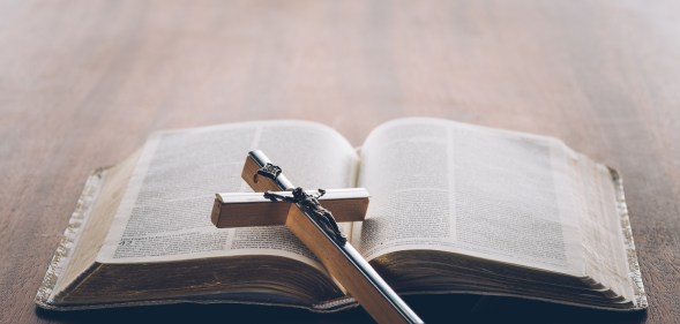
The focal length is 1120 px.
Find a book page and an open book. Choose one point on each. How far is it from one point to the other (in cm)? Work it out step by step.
Book page: pixel (209, 172), depth ≈ 62.3 cm
Open book: pixel (405, 224), depth ≈ 57.3 cm
Gap across the image ≈ 10.9 cm
Depth gap = 62.3 - 57.3 = 5.0 cm
Total distance = sqrt(gap across the image^2 + depth gap^2) = sqrt(10.9^2 + 5.0^2) = 12.0 cm
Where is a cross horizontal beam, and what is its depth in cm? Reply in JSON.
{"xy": [279, 210], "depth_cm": 56.2}
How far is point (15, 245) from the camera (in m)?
0.61
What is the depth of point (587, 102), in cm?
74.9
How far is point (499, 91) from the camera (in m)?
0.76
